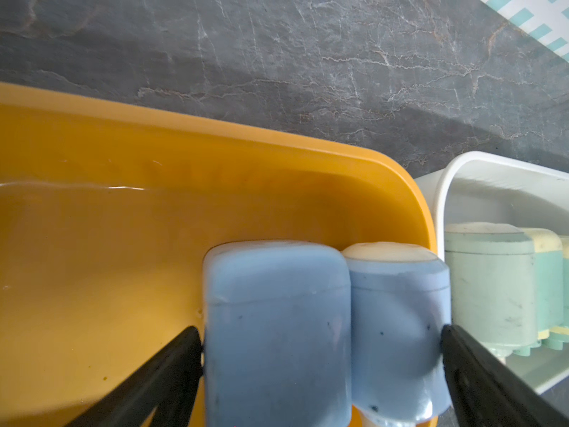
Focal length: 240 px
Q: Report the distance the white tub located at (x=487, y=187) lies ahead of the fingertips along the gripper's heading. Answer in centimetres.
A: 16.7 centimetres.
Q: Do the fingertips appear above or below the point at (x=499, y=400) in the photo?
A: Above.
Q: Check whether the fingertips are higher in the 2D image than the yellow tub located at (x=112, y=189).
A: No.
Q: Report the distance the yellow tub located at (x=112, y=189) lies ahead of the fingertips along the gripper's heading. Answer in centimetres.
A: 5.2 centimetres.
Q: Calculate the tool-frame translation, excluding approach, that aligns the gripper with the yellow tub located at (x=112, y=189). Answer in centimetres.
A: Left: 10.6 centimetres / up: 4.0 centimetres.
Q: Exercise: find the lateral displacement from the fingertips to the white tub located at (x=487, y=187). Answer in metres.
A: Right: 0.175 metres.
